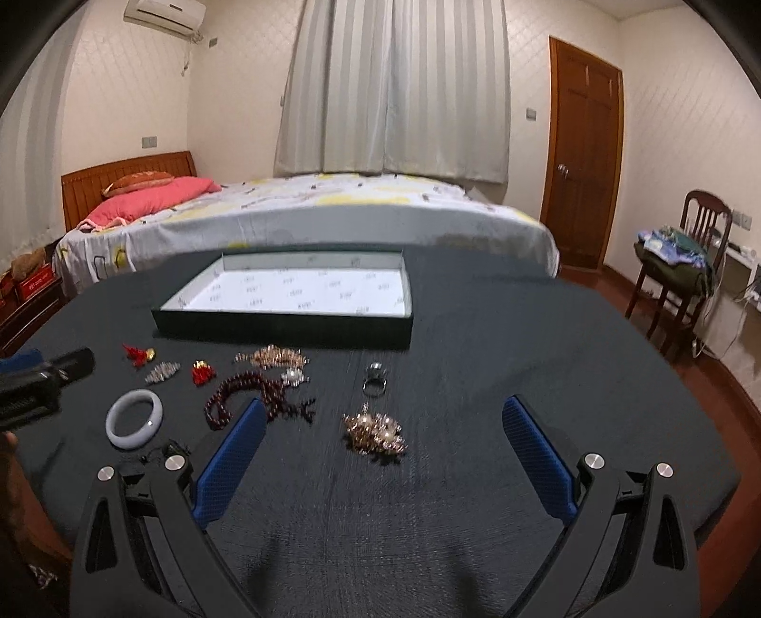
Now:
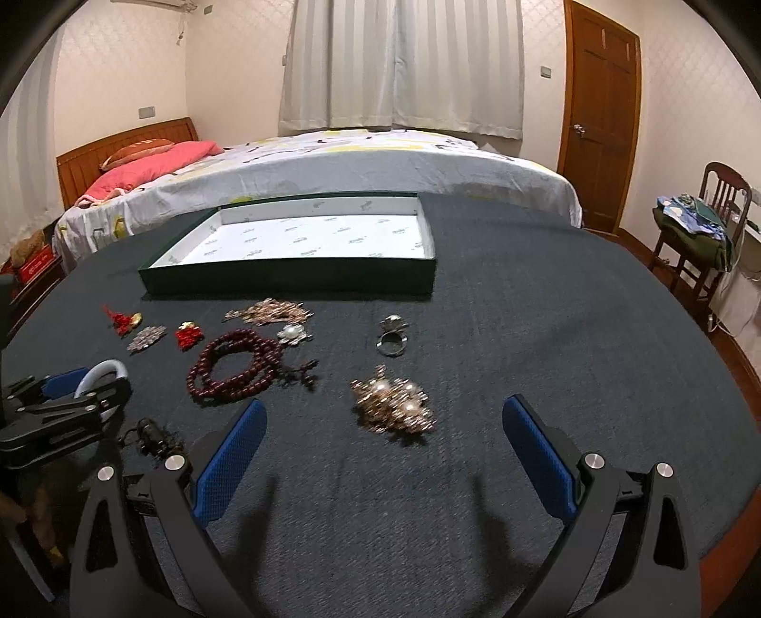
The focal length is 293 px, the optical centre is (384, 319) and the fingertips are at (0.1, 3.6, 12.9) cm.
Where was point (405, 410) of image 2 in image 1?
[383, 437]
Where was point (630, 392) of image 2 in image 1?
[588, 421]
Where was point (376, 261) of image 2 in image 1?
[362, 318]
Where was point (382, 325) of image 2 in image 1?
[366, 372]
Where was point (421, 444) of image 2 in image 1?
[396, 464]
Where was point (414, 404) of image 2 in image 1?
[391, 433]
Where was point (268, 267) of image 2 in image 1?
[270, 319]
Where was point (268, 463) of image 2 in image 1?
[274, 479]
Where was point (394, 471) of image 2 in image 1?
[374, 484]
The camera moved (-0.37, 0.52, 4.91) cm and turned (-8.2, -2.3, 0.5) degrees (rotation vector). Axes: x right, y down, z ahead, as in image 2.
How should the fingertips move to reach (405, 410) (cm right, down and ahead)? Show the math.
Match in image 1: (383, 437)
Lens distortion: too large to triangulate
Estimated depth: about 14.7 cm
Right of the camera = (x - centre x) * depth / focal length = (405 - 384) * 14.7 / 293 = 1.1 cm
Down from the camera = (y - centre y) * depth / focal length = (410 - 319) * 14.7 / 293 = 4.6 cm
From the fingertips = (right, down, depth) - fingertips = (1.1, 4.6, 14.7) - (0.1, 3.6, 12.9) = (1.0, 1.0, 1.8) cm
Between the fingers? maybe
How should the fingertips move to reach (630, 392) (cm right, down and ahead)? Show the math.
Match in image 1: (588, 421)
Lens distortion: too large to triangulate
Estimated depth: about 16.0 cm
Right of the camera: about 18.9 cm
Down from the camera: about 5.6 cm
From the fingertips = (right, down, depth) - fingertips = (18.9, 5.6, 16.0) - (0.1, 3.6, 12.9) = (18.8, 2.0, 3.1) cm
Between the fingers? no
